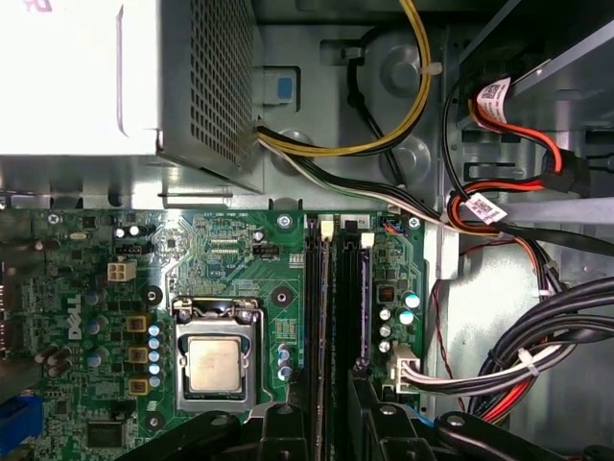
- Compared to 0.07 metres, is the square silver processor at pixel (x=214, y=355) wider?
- no
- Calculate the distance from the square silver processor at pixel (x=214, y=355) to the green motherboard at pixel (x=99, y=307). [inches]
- approx. 2.9 inches
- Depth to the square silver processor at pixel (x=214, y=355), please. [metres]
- approx. 0.213 metres
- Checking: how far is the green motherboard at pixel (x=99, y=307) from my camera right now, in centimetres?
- approx. 21.9 centimetres
